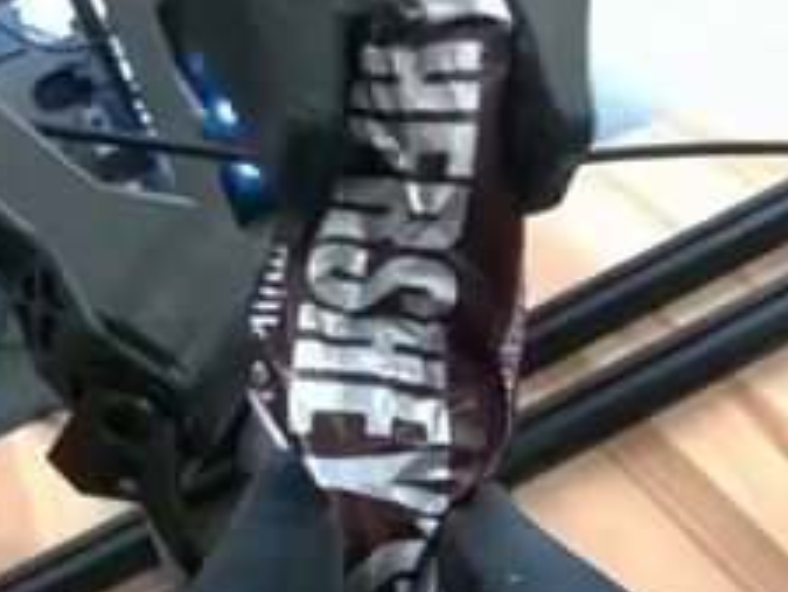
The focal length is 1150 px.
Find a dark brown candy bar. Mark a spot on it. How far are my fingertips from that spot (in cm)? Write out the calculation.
Where the fingertips would meet: pixel (419, 537), depth: about 10.9 cm
Dark brown candy bar: pixel (390, 306), depth: about 9.8 cm
Ahead = object depth - fingertip depth = 9.8 - 10.9 = -1.1 cm
Right of the fingertips: about -0.4 cm
Down from the fingertips: about -2.2 cm
Straight-line distance = sqrt(ahead^2 + right^2 + down^2) = sqrt((-1.1)^2 + (-0.4)^2 + (-2.2)^2) = 2.5 cm
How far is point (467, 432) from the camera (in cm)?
9.8
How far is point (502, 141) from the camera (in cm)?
9.9
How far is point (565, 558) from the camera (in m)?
0.084
